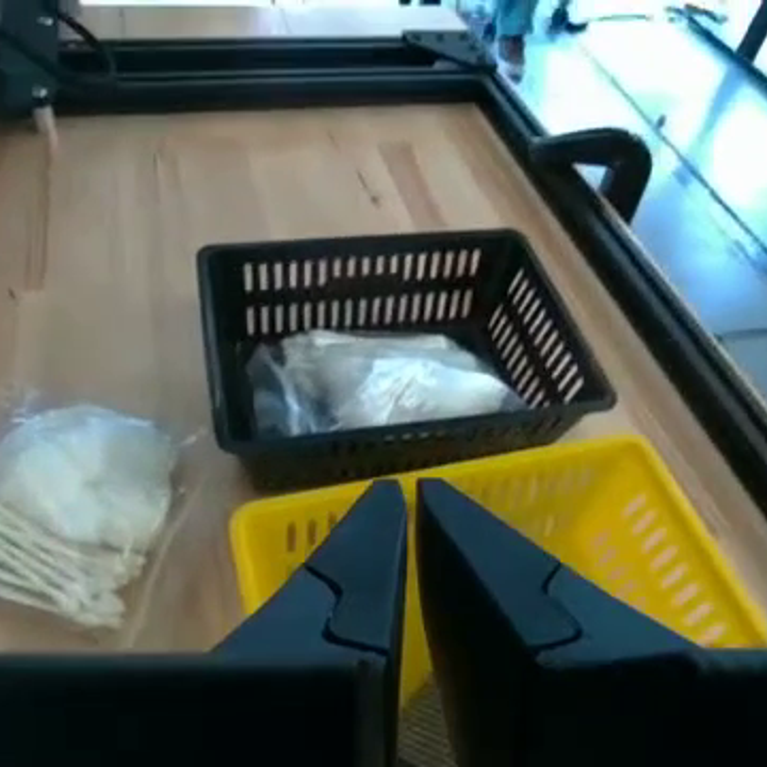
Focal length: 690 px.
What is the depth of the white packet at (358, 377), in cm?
28.9
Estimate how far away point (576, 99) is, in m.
2.430
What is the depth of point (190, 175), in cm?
43.2
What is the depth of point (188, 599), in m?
0.252
